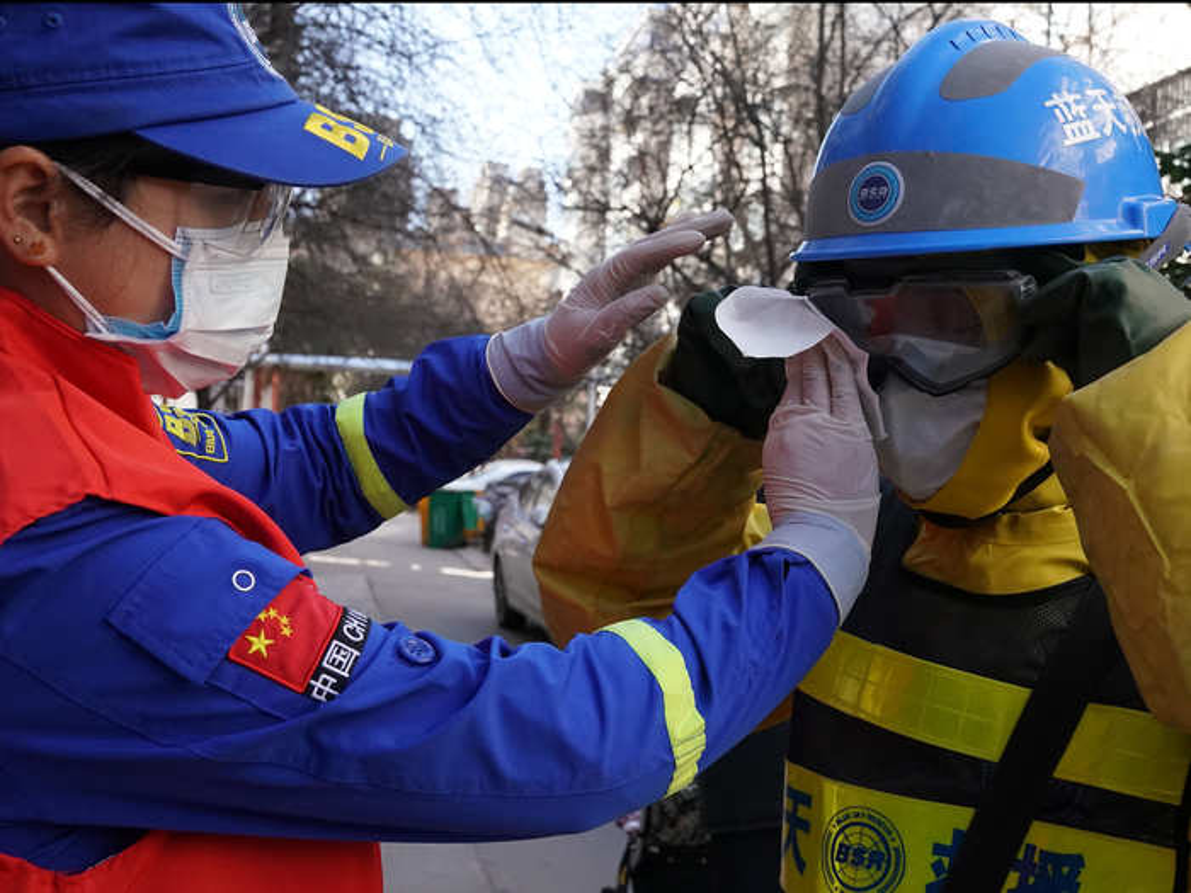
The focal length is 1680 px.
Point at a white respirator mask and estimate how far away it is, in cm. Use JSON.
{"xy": [201, 293], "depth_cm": 111.8}
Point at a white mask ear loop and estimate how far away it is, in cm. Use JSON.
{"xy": [125, 213], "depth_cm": 105.6}
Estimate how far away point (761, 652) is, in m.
1.065
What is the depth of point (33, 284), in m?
1.060
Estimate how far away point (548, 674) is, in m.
1.040
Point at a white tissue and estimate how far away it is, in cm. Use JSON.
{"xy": [792, 335], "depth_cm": 116.9}
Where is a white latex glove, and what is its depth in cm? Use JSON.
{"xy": [822, 472], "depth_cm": 114.4}
